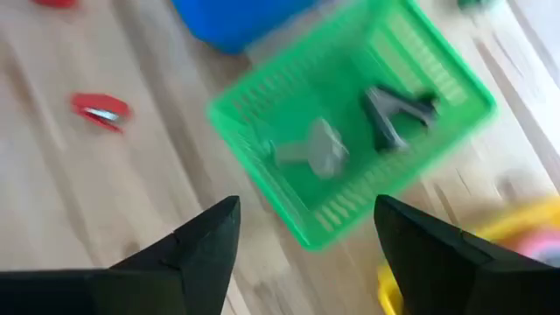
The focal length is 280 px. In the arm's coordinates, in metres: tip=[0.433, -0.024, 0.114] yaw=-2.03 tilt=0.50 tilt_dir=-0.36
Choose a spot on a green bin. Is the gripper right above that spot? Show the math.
Green bin: at (350, 122)
Going straight down, the gripper lands at: (305, 201)
Gap right in the image ~ 0.037 m
Gap up in the image ~ 0.064 m
Image right, in the arm's axes = (cos(yaw), sin(yaw)) = (cos(-2.03), sin(-2.03)) = (-0.443, -0.896)
Image up, in the arm's axes = (-sin(yaw), cos(yaw)) = (0.896, -0.443)
Move = gap right * image right + gap up * image up = 0.037 * (-0.443, -0.896) + 0.064 * (0.896, -0.443) = (0.041, -0.062) m
Target = tip + move = (0.433, -0.024) + (0.041, -0.062) = (0.474, -0.086) m
Length of the move = sqrt(0.041**2 + (-0.062)**2) = 0.074 m
Lined up (within 0.02 m)? 0.074 >= 0.02, so no
